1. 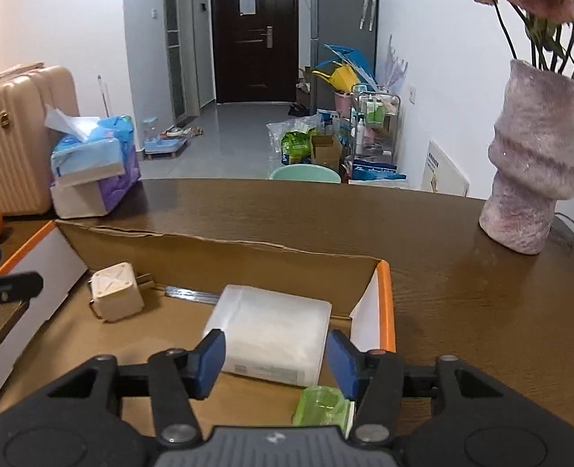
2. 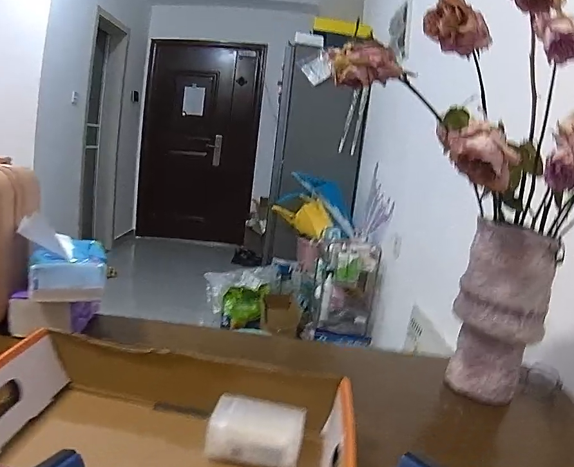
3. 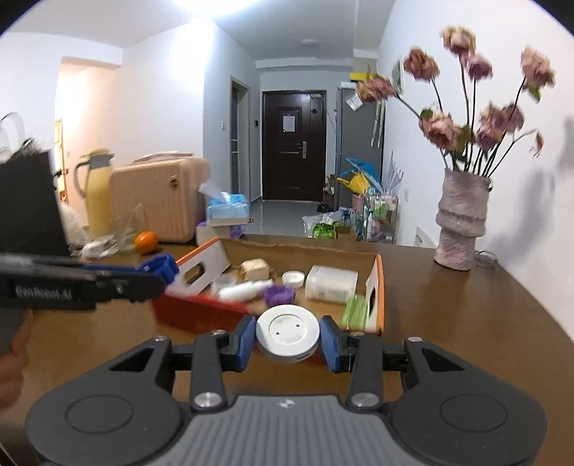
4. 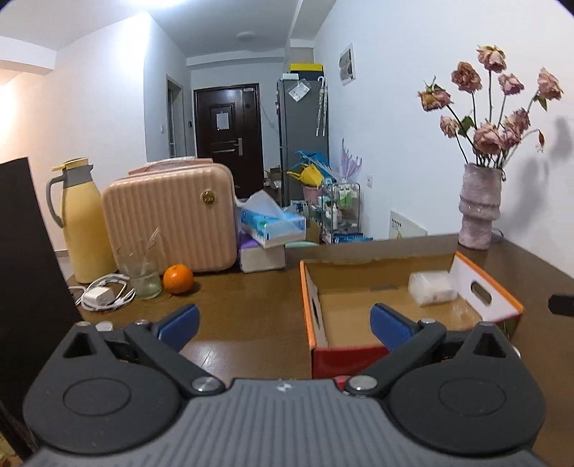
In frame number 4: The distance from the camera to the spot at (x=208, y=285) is 21.7 inches.
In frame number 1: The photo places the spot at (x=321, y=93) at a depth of 107.2 inches.
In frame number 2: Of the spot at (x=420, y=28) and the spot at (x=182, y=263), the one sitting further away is the spot at (x=182, y=263).
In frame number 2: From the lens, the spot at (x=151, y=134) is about 187.6 inches away.
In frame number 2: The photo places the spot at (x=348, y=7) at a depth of 139.2 inches.
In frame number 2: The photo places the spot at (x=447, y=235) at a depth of 56.9 inches.
